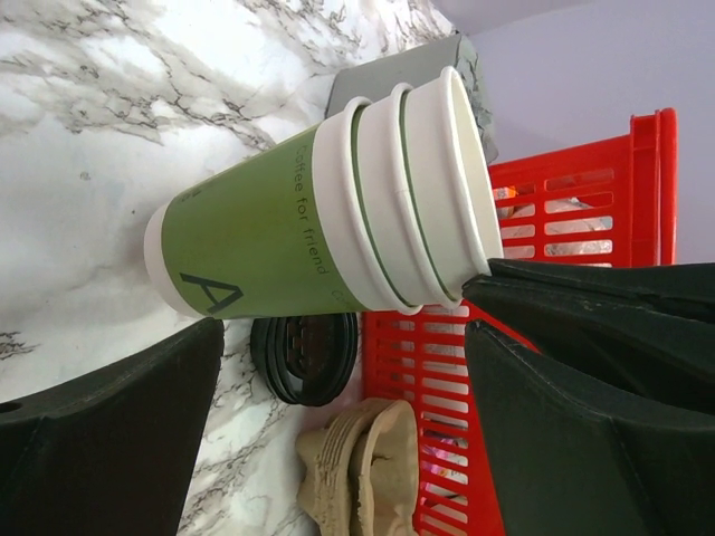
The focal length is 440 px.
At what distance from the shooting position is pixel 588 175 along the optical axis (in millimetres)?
297

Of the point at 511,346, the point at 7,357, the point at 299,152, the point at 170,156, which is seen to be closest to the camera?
the point at 511,346

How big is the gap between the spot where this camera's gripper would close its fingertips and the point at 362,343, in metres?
0.276

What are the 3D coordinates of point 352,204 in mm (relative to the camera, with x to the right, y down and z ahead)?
(-3, -22, 140)

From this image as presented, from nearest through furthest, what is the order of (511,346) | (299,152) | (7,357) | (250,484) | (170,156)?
(511,346) → (299,152) → (7,357) → (170,156) → (250,484)

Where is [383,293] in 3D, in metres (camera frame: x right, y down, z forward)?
(0.008, 0.007, 0.154)

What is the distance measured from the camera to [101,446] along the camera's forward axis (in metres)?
0.080

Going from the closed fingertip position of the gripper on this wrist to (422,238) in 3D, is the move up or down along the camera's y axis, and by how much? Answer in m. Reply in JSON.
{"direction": "up", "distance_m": 0.030}

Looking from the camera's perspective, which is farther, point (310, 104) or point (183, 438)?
point (310, 104)

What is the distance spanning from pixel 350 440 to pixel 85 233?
205mm

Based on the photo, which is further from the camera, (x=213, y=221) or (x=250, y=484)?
(x=250, y=484)

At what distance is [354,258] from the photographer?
0.148m

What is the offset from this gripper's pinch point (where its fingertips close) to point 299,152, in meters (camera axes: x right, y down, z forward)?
(-0.015, -0.062, 0.007)

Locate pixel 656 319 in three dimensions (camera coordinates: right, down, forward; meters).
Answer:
(0.076, 0.012, 0.111)

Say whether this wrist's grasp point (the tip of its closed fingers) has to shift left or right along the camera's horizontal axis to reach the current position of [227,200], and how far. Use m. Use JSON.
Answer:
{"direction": "left", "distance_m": 0.046}

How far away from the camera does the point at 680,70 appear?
0.539 m

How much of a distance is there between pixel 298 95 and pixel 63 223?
201 mm

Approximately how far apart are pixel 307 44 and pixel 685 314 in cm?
32.9

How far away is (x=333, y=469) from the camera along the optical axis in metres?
0.294

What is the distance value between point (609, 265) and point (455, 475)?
210 mm

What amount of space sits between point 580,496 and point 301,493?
0.311m

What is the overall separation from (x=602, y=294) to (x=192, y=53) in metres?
0.253

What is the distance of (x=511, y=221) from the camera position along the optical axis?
1.078 feet

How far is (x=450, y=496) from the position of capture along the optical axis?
0.371 meters

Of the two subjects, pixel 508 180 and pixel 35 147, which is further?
pixel 508 180

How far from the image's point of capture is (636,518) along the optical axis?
6.2 cm

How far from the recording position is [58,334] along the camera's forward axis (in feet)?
0.652
